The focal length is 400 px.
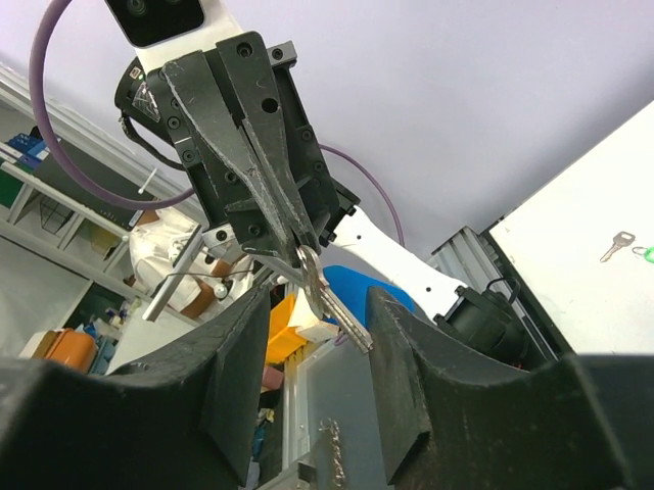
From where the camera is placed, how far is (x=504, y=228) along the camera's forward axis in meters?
0.745

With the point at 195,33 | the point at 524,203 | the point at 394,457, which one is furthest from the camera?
the point at 524,203

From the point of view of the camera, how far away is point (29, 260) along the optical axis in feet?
8.844

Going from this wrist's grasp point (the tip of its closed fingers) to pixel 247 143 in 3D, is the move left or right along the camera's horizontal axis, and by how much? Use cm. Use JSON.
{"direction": "left", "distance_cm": 3.2}

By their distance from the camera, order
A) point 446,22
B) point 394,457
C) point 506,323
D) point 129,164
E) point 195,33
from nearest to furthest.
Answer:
point 394,457 < point 195,33 < point 506,323 < point 446,22 < point 129,164

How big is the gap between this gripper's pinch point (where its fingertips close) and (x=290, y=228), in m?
0.027

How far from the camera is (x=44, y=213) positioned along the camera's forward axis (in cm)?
261.6

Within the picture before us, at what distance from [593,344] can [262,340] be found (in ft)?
1.764

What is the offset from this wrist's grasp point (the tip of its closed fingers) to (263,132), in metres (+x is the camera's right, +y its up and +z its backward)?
(-0.025, 0.069, -0.031)

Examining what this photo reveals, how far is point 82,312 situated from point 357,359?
2.577 m

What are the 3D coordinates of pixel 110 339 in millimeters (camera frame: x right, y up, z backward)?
(-1369, -614, -2554)

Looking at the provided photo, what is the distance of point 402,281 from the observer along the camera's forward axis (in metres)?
0.561

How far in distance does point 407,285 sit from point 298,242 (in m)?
0.427

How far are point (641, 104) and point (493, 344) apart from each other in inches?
20.71

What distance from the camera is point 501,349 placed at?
532mm

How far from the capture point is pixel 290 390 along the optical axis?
1008 millimetres

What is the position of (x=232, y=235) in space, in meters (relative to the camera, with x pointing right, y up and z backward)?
(-0.052, 0.005, -0.225)

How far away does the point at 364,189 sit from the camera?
2.488 ft

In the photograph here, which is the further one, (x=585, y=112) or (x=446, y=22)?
(x=585, y=112)

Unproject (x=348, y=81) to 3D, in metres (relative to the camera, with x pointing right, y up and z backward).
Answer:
(0.039, 0.260, -0.643)

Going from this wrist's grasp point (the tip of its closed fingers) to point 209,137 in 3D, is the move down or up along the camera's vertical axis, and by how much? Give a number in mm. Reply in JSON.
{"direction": "up", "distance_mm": 67}

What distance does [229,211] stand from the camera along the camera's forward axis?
21.1 cm

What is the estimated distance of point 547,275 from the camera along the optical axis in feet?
2.031

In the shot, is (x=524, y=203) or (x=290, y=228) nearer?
(x=290, y=228)

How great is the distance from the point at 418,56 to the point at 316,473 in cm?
76.7

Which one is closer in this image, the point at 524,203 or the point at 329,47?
the point at 329,47

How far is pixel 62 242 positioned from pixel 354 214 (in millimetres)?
2718
